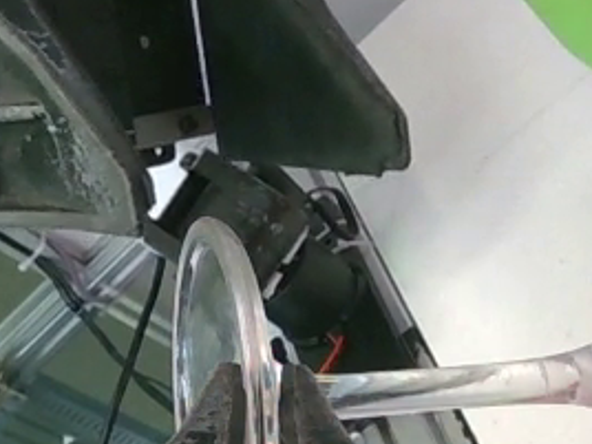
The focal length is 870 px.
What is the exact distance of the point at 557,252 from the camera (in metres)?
0.500

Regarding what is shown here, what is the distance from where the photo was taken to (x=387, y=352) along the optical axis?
21.29 inches

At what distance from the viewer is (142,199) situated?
0.158 metres

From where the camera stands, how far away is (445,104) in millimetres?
641

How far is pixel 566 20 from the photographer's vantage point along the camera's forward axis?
374 millimetres

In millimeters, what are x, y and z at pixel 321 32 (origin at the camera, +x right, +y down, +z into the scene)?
(6, -43, 201)

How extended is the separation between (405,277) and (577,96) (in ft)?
0.518

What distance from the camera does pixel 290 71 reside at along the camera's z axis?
21.1 cm

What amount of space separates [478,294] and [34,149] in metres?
0.381

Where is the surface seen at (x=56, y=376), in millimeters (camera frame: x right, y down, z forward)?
(-243, 157, 858)

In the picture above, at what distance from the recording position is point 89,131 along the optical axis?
0.532 ft

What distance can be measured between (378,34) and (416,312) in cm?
29.6

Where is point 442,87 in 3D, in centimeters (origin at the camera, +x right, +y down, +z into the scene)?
(10.9, -9.9, 65.3)

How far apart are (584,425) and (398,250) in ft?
0.638

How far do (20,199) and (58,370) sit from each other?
0.701 meters

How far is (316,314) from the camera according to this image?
21.92 inches

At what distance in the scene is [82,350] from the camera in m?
0.853
